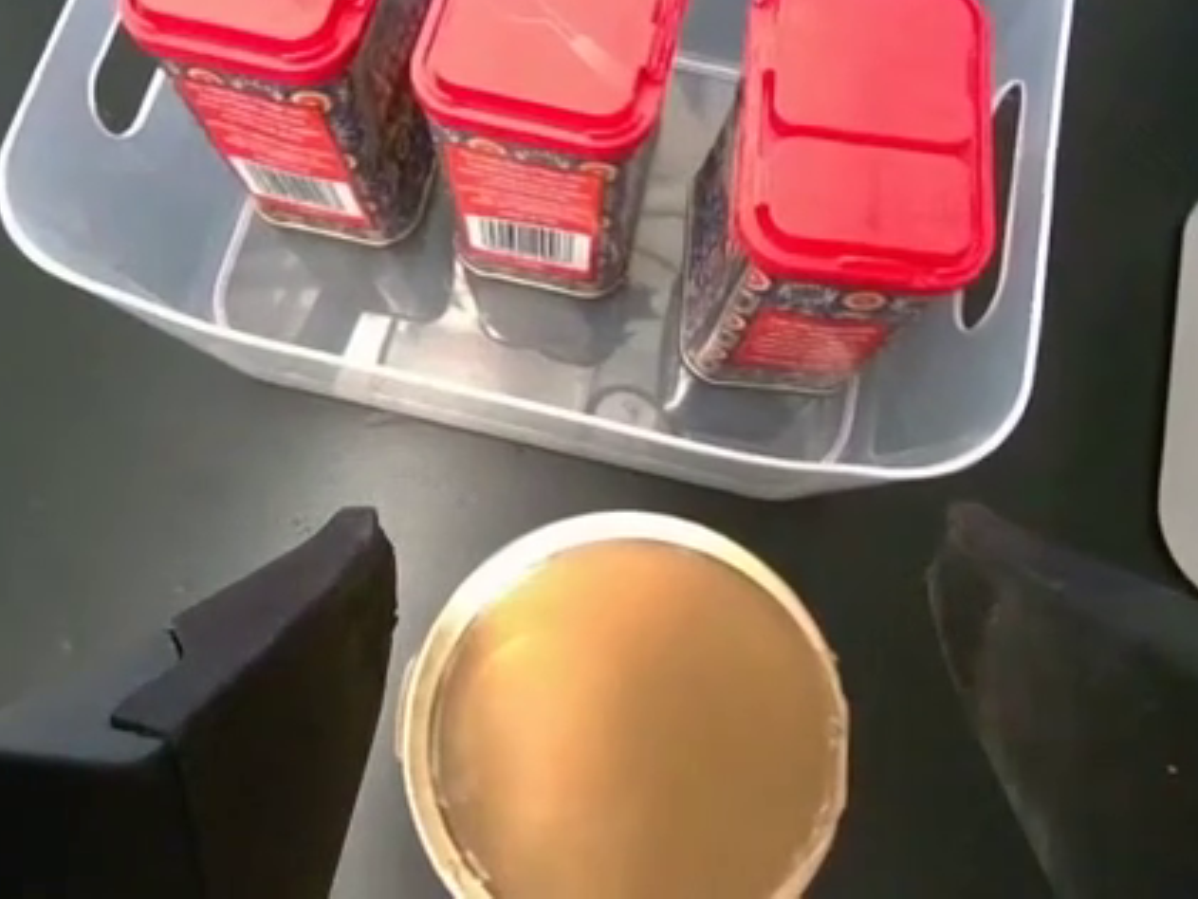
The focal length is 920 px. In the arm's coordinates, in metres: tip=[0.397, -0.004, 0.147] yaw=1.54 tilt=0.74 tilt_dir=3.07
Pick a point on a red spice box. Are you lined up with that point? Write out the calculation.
Red spice box: pixel (547, 46)
Going straight down, the gripper lands at: (651, 578)
Error right in the picture ≈ -0.015 m
Error up in the picture ≈ 0.103 m
Picture right, in the arm's axes = (cos(yaw), sin(yaw)) = (cos(1.54), sin(1.54)) = (0.031, 1.000)
Picture up, in the arm's axes = (-sin(yaw), cos(yaw)) = (-1.000, 0.031)
Move = error right × picture right + error up × picture up = -0.015 × (0.031, 1.000) + 0.103 × (-1.000, 0.031) = (-0.103, -0.012) m
New position = tip + move = (0.397, -0.004) + (-0.103, -0.012) = (0.294, -0.016) m
Length of the move = √((-0.103)² + (-0.012)²) = 0.104 m
Lined up (within 0.02 m)? 0.104 ≥ 0.02, so no
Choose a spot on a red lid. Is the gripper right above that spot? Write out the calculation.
Red lid: pixel (863, 160)
Going straight down, the gripper lands at: (651, 578)
Error right in the picture ≈ 0.044 m
Error up in the picture ≈ 0.080 m
Picture right, in the arm's axes = (cos(yaw), sin(yaw)) = (cos(1.54), sin(1.54)) = (0.031, 1.000)
Picture up, in the arm's axes = (-sin(yaw), cos(yaw)) = (-1.000, 0.031)
Move = error right × picture right + error up × picture up = 0.044 × (0.031, 1.000) + 0.080 × (-1.000, 0.031) = (-0.079, 0.046) m
New position = tip + move = (0.397, -0.004) + (-0.079, 0.046) = (0.318, 0.042) m
Length of the move = √((-0.079)² + 0.046²) = 0.091 m
Lined up (within 0.02 m)? 0.091 ≥ 0.02, so no
